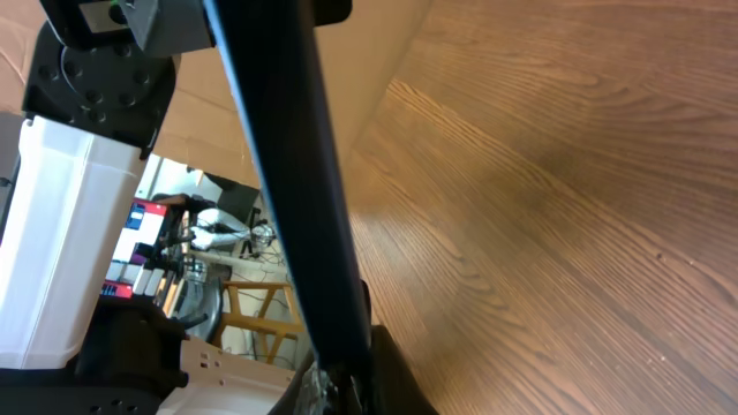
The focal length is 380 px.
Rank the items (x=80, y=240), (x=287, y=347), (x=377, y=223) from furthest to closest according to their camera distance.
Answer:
(x=287, y=347)
(x=377, y=223)
(x=80, y=240)

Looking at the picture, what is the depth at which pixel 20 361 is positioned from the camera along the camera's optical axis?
0.798ft

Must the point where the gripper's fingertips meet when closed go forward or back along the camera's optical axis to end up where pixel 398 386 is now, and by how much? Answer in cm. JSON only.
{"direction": "back", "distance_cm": 3.2}

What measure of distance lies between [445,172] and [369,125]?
31.8 centimetres

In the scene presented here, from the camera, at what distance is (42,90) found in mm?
179

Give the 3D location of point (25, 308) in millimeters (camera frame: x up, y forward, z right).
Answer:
(-64, 231, -212)

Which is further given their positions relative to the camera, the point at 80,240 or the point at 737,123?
the point at 737,123

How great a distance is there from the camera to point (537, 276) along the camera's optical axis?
0.44m

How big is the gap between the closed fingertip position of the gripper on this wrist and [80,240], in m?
0.22

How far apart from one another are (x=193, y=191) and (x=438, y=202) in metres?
3.45

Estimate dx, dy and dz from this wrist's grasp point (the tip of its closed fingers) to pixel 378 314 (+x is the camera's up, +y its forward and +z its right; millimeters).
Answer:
(-157, 566, 23)

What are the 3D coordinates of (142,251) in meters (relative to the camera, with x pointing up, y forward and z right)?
(-0.287, 2.314, -1.392)

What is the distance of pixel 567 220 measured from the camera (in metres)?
0.43

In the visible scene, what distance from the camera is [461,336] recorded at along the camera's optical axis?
50.5 cm

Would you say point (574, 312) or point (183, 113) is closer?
point (574, 312)

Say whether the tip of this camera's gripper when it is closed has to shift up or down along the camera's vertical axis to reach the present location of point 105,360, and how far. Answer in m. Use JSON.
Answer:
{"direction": "down", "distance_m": 0.081}

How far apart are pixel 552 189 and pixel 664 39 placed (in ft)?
0.63

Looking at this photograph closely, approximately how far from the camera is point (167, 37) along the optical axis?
96mm

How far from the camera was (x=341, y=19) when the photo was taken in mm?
135

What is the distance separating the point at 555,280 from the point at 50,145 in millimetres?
457

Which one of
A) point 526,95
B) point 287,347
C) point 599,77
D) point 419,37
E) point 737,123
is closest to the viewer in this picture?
point 737,123

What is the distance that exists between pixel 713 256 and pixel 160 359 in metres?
0.48

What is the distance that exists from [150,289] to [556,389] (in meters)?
2.38

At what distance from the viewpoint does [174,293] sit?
221.1 cm

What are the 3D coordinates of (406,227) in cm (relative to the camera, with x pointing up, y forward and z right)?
(-3.9, 66.2, 7.1)

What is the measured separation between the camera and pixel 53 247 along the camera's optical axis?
0.22 m

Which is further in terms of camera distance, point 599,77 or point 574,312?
point 599,77
